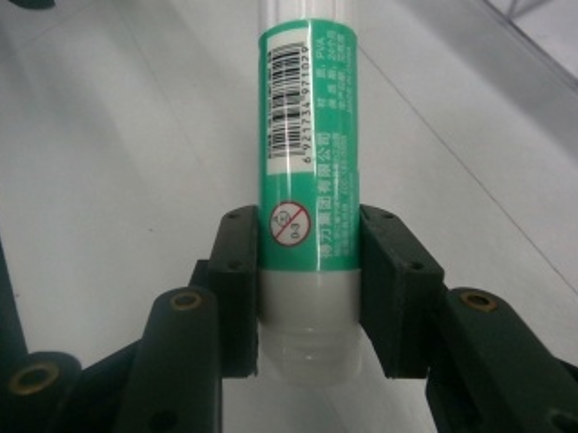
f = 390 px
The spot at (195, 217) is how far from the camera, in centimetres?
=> 17 cm
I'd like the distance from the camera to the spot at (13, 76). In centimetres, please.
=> 23 cm
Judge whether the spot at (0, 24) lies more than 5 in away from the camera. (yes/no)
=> Yes
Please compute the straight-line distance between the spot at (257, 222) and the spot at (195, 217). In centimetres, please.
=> 10 cm
